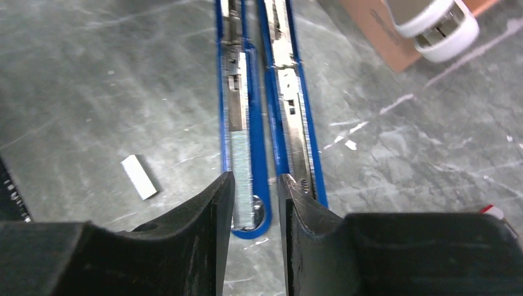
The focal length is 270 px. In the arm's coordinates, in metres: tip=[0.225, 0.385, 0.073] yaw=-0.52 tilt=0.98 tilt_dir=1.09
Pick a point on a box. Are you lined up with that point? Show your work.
Box: at (367, 12)
Where the gripper would land if lowered straight down: (262, 179)
Error right in the picture ≈ 0.079 m
Error up in the picture ≈ 0.122 m
Picture right, in the arm's axes = (cos(yaw), sin(yaw)) = (cos(-0.52), sin(-0.52)) = (0.868, -0.497)
Picture up, in the arm's axes = (-sin(yaw), cos(yaw)) = (0.497, 0.868)
Move = error right * picture right + error up * picture up = 0.079 * (0.868, -0.497) + 0.122 * (0.497, 0.868) = (0.129, 0.067) m
Target = tip + move = (0.225, 0.385) + (0.129, 0.067) = (0.354, 0.452) m
Distance to move = sqrt(0.129^2 + 0.067^2) = 0.145 m
Lined up (within 0.02 m)? 0.145 >= 0.02, so no
